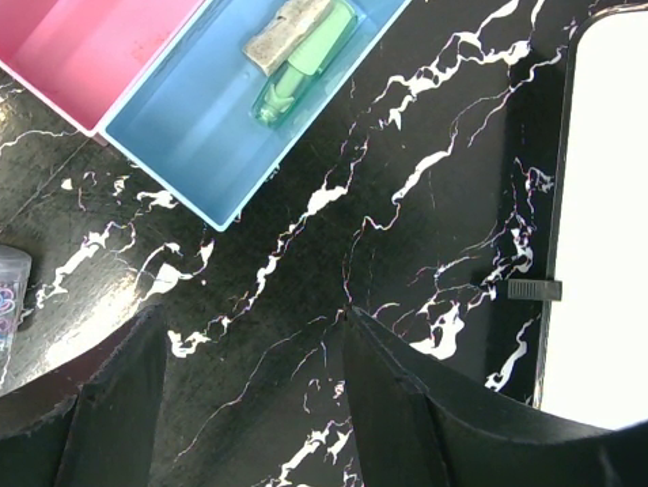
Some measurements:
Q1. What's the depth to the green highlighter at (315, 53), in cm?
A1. 30.6 cm

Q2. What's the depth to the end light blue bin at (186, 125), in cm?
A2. 31.4 cm

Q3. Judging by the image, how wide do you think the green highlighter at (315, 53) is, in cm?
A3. 1.9 cm

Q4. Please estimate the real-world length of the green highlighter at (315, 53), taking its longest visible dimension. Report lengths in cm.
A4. 8.4 cm

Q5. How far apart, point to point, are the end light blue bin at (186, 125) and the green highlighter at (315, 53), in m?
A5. 0.085 m

